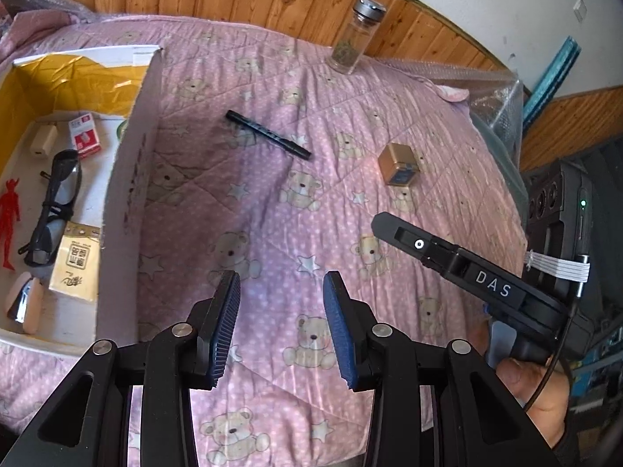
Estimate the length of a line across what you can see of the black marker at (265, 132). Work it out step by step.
Actual size ≈ 13.7 cm
Opposite edges: (226, 112), (310, 157)
Size in the image = √((310 - 226)² + (157 - 112)²) = 95 px
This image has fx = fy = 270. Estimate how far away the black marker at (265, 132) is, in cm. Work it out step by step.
Depth = focal length × actual size / size in the image = 270 × 13.7 / 95 = 38.9 cm
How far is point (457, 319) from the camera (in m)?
0.317
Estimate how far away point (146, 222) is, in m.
0.272
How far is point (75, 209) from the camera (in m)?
0.250
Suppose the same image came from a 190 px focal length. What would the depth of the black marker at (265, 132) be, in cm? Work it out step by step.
Depth = focal length × actual size / size in the image = 190 × 13.7 / 95 = 27.4 cm
